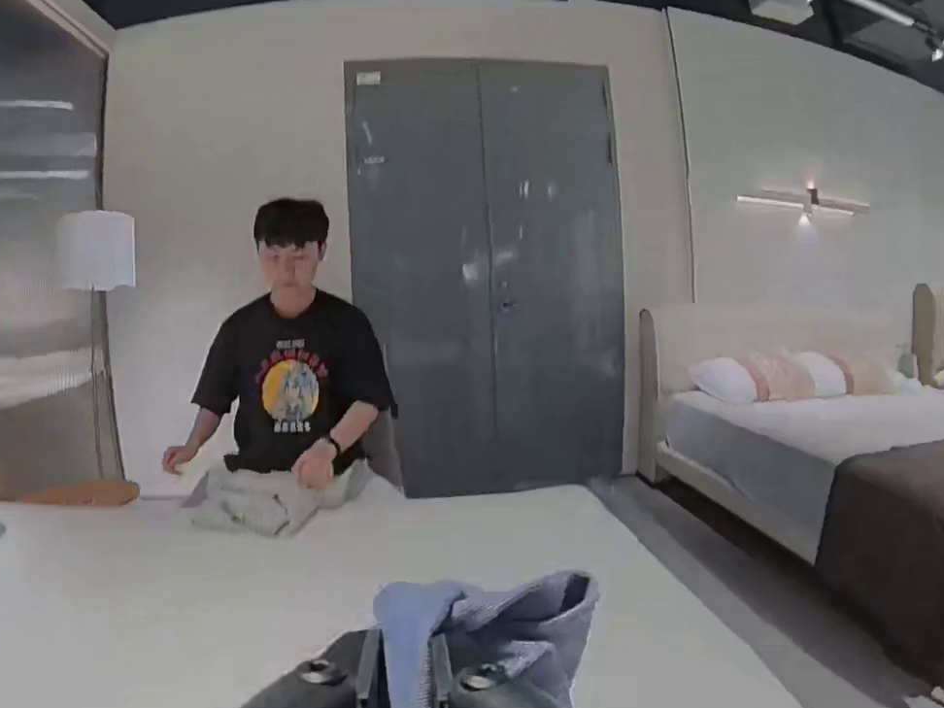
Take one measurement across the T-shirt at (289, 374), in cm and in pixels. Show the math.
Actual size ≈ 50.2 cm
Edge pixels: (219, 412), (372, 331)
Size in the image = √((372 - 219)² + (412 - 331)²) = 173 px
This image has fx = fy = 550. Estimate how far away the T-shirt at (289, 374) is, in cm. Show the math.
Depth = focal length · actual size / size in the image = 550 · 50.2 / 173 = 159.6 cm
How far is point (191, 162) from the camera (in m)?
2.610
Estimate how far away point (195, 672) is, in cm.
64.2
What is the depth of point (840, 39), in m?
2.574
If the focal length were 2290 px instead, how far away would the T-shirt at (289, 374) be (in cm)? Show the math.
Depth = focal length · actual size / size in the image = 2290 · 50.2 / 173 = 664.5 cm
